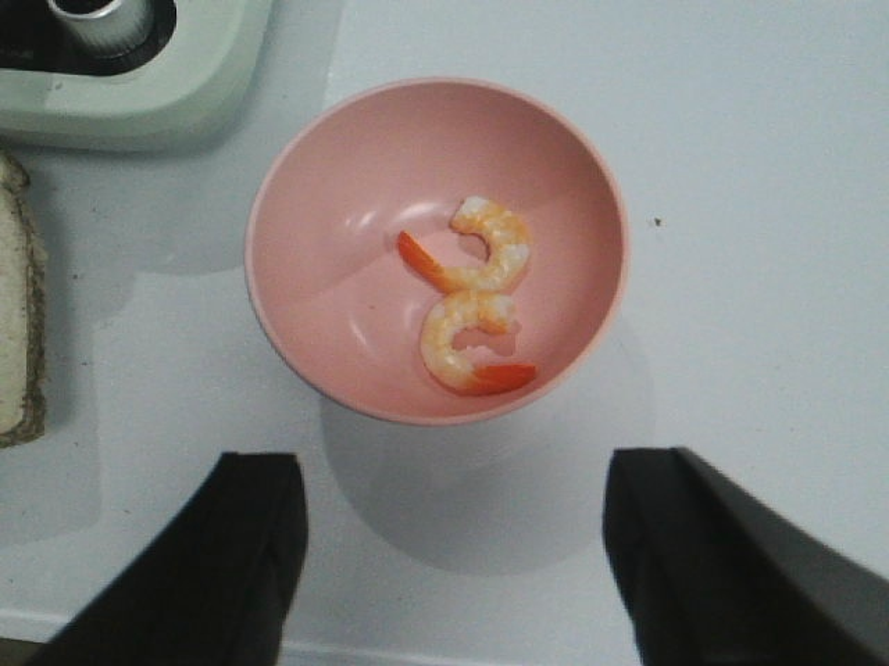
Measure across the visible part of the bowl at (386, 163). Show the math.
Actual size ~ 13.2 cm
Edge pixels: (245, 241), (626, 261)
Apparent size = sqrt((626 - 245)**2 + (261 - 241)**2) = 382 px
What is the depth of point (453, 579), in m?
0.258
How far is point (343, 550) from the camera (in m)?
0.263
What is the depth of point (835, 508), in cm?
26.2
